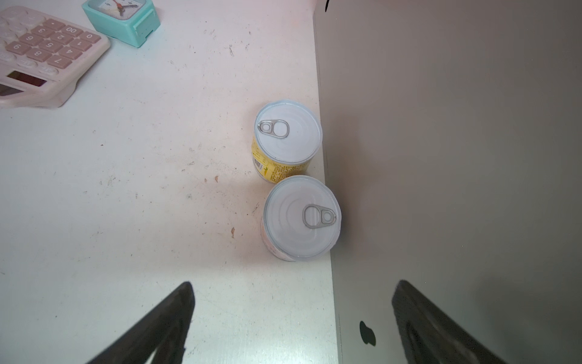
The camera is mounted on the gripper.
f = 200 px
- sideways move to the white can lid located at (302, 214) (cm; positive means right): +1.1
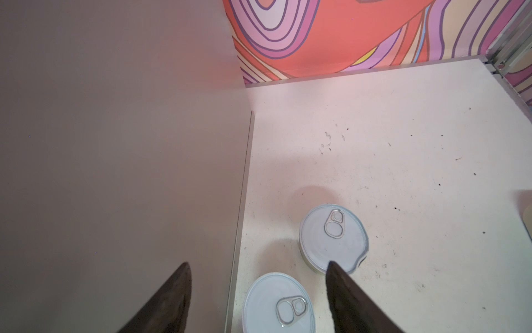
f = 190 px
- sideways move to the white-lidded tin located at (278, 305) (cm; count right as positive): +2.5
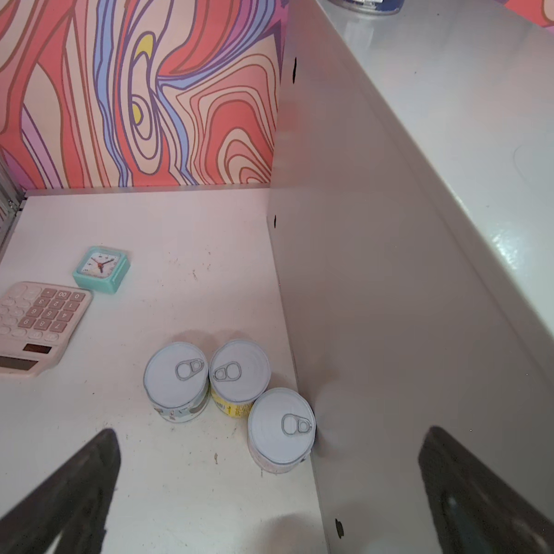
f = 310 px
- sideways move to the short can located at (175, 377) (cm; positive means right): -10.6
